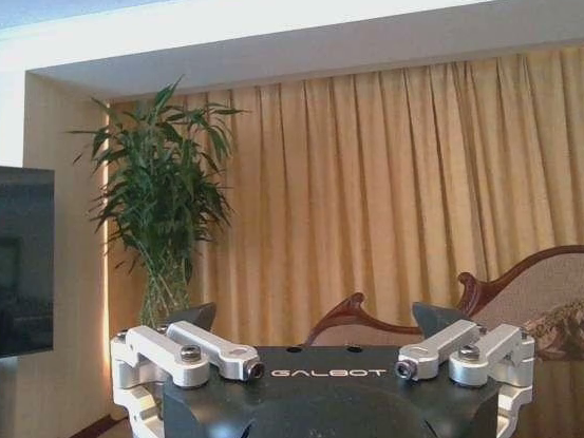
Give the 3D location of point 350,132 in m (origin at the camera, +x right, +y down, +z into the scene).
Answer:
(0.395, -0.590, 2.827)

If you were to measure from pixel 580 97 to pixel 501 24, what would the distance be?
88.3 cm

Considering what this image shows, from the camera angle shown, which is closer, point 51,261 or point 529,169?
point 51,261

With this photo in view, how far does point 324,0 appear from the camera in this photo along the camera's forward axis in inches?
82.16

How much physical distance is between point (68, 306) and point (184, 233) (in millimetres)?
1052

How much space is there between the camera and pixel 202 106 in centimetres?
303.3

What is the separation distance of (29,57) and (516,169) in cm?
303.8

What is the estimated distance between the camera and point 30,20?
228.2 centimetres

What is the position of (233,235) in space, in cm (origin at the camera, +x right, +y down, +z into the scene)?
(-40.3, 11.7, 289.4)

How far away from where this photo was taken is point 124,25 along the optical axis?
89.31 inches

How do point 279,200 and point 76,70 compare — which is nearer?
point 76,70

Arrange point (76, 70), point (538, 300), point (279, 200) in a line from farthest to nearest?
1. point (279, 200)
2. point (76, 70)
3. point (538, 300)

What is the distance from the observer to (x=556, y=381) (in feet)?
2.615

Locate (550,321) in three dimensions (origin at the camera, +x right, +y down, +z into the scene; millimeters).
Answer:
(1119, 443, 1784)

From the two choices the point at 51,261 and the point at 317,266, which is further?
the point at 317,266

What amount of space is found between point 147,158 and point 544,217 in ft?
7.814

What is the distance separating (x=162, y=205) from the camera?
218.0 cm

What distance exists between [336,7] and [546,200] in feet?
5.694

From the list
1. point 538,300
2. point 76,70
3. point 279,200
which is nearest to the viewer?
point 538,300

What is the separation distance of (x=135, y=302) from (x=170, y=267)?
2.786 feet

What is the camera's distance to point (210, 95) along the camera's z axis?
9.971ft

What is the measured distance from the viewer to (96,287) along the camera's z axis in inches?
113.33

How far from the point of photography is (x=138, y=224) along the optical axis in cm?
217.1
